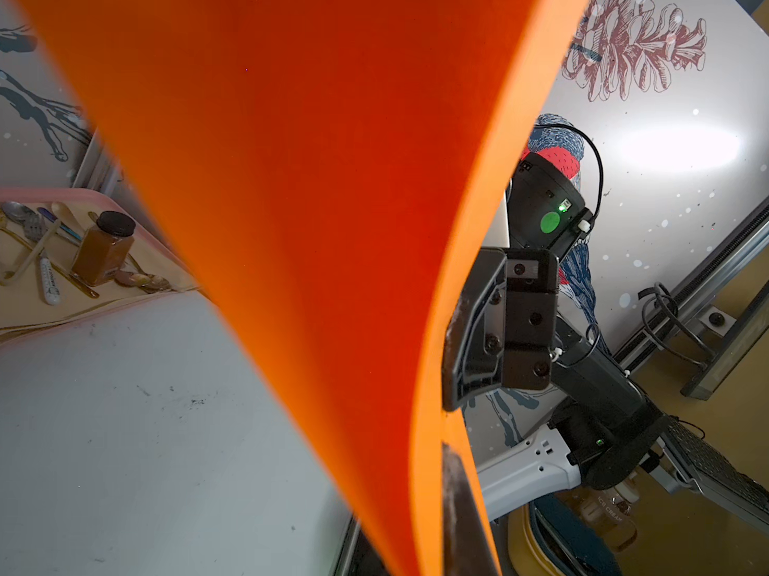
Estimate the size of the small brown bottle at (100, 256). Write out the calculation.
Physical span ≈ 11.5 cm
Opposite edges: (88, 284), (120, 213)
Apparent span = √((120 - 88)² + (284 - 213)²) = 78 px
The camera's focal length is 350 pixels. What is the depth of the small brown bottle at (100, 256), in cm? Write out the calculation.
Distance = focal length × physical span / apparent span = 350 × 11.5 / 78 = 51.6 cm
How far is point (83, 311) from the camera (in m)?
0.503
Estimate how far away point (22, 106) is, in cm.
54.9
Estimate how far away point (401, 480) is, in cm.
5.5
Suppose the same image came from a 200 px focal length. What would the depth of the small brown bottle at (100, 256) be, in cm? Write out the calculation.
Distance = focal length × physical span / apparent span = 200 × 11.5 / 78 = 29.5 cm
